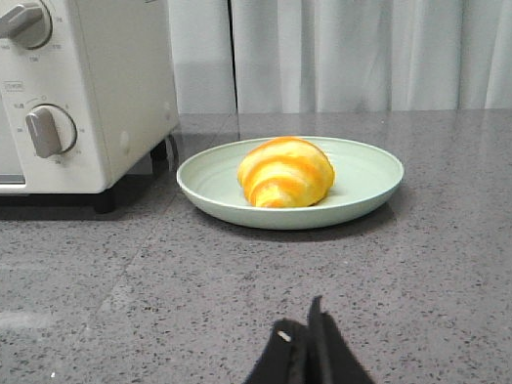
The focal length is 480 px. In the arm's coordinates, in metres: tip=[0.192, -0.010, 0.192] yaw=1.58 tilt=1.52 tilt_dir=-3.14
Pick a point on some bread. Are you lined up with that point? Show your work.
Bread: at (284, 173)
Going straight down, the gripper lands: below the picture
Error right in the picture ≈ -0.015 m
Error up in the picture ≈ 0.267 m
Picture right, in the arm's axes = (cos(yaw), sin(yaw)) = (cos(1.58), sin(1.58)) = (-0.009, 1.000)
Picture up, in the arm's axes = (-sin(yaw), cos(yaw)) = (-1.000, -0.009)
Move = error right * picture right + error up * picture up = -0.015 * (-0.009, 1.000) + 0.267 * (-1.000, -0.009) = (-0.267, -0.017) m
Target = tip + move = (0.192, -0.010) + (-0.267, -0.017) = (-0.075, -0.027) m
Length of the move = sqrt((-0.267)^2 + (-0.017)^2) = 0.268 m
Lined up (within 0.02 m)? 0.268 >= 0.02, so no
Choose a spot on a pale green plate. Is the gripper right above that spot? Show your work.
Pale green plate: at (369, 173)
Going straight down, the gripper lands: below the picture
Error right in the picture ≈ 0.062 m
Error up in the picture ≈ 0.340 m
Picture right, in the arm's axes = (cos(yaw), sin(yaw)) = (cos(1.58), sin(1.58)) = (-0.009, 1.000)
Picture up, in the arm's axes = (-sin(yaw), cos(yaw)) = (-1.000, -0.009)
Move = error right * picture right + error up * picture up = 0.062 * (-0.009, 1.000) + 0.340 * (-1.000, -0.009) = (-0.341, 0.059) m
Target = tip + move = (0.192, -0.010) + (-0.341, 0.059) = (-0.149, 0.049) m
Length of the move = sqrt((-0.341)^2 + 0.059^2) = 0.346 m
Lined up (within 0.02 m)? 0.346 >= 0.02, so no
